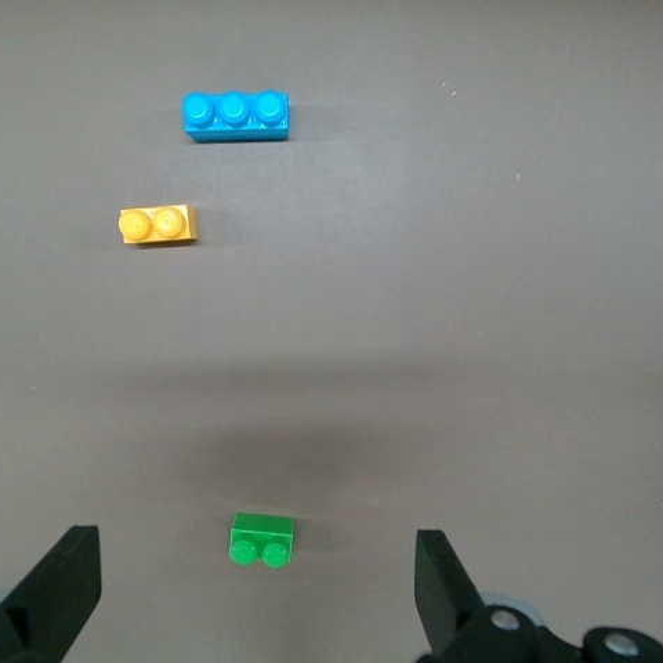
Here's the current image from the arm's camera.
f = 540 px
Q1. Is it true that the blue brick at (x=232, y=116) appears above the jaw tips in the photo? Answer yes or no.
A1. Yes.

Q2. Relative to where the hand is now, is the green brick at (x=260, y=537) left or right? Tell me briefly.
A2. I'm going with left.

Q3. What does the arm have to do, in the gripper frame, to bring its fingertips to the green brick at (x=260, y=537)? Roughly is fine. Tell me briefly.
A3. Move 25mm left, 173mm down and 363mm forward.

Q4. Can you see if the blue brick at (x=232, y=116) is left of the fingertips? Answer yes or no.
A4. yes

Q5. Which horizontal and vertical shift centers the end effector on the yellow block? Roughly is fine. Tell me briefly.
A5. Move the gripper 133mm left and 138mm up.

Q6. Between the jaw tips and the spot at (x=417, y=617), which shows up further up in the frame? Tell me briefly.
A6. In the frame, the jaw tips appear further up.

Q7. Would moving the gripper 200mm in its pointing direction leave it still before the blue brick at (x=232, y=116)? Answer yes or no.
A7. yes

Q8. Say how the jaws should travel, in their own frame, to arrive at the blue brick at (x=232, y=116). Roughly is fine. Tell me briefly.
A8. The gripper should go 45mm left, 230mm up and 329mm forward.

